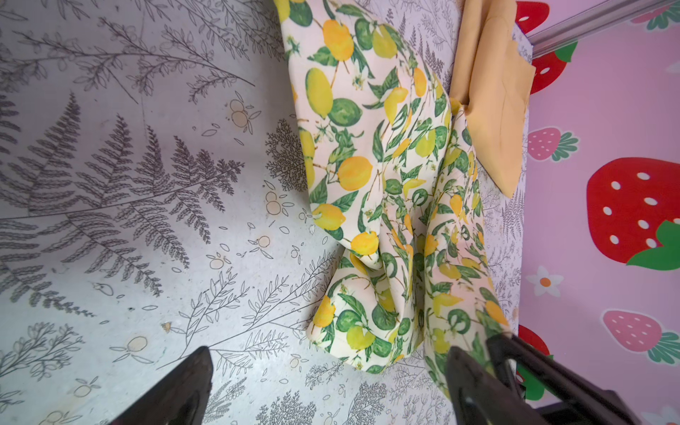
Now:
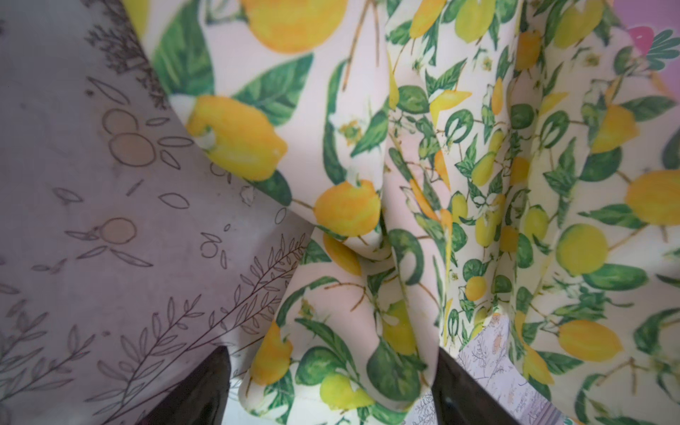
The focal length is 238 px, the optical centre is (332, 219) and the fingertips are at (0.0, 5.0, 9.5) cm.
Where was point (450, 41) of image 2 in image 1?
[413, 156]
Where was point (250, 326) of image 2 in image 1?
[306, 296]
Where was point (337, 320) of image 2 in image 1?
[358, 293]
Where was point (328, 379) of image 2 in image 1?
[350, 330]
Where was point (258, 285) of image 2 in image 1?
[312, 275]
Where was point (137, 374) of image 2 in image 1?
[260, 309]
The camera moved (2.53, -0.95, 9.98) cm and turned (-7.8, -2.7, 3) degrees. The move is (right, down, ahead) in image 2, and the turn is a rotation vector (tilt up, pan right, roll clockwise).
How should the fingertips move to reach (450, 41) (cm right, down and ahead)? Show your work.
Match in image 1: (413, 156)
Lens distortion: small
Corrected for the turn = (413, 156) rotated by (7.8, 2.7, -3) degrees = (426, 113)
Disparity in y = 113 − 41 = 72 px
Pixels from centre = 113 − 219 = -106 px
Depth = (focal length × move down − pixels from centre × move ahead) / disparity = (238 × (-0.95) − (-106) × 9.98) / 72 = (-226.1 − (-1057.88)) / 72 = 831.78 / 72 = 11.6 cm
Right of the camera ≈ 5.8 cm
Down from the camera ≈ -8.1 cm
From the fingertips = (right, down, depth) − fingertips = (5.8, -8.1, 11.6) − (0.0, 5.0, 9.5) = (5.8, -13.1, 2.1) cm
If I closed now, would that point be between the fingertips? no
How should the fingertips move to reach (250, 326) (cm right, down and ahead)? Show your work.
Match in image 1: (306, 296)
Lens distortion: small
Corrected for the turn = (306, 296) rotated by (7.8, 2.7, -3) degrees = (321, 262)
Disparity in x = 321 − 250 = 71 px
Pixels from centre = 321 − 332 = -11 px
Depth = (focal length × move right − pixels from centre × move ahead) / disparity = (238 × 2.53 − (-11) × 9.98) / 71 = (602.14 − (-109.78)) / 71 = 711.92 / 71 = 10.0 cm
Right of the camera ≈ -3.4 cm
Down from the camera ≈ 4.2 cm
From the fingertips = (right, down, depth) − fingertips = (-3.4, 4.2, 10.0) − (0.0, 5.0, 9.5) = (-3.4, -0.8, 0.5) cm
If I closed now, would that point be between the fingertips? maybe
